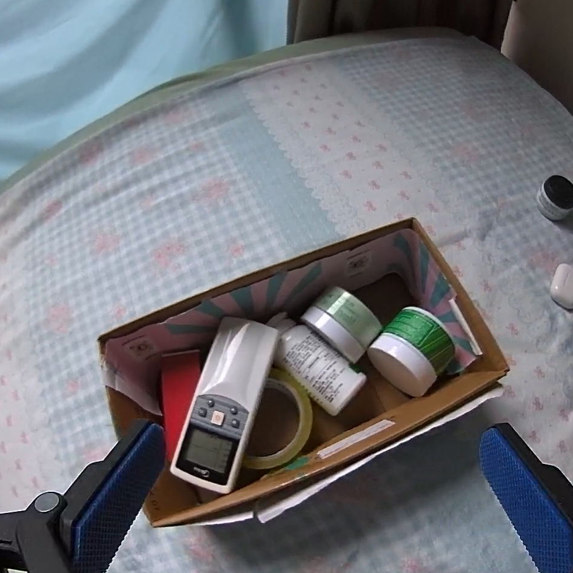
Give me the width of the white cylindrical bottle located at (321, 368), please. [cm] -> I'd estimate 4 cm.
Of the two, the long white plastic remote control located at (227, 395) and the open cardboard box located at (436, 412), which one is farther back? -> The long white plastic remote control is more distant.
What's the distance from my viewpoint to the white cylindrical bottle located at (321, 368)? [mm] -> About 343 mm.
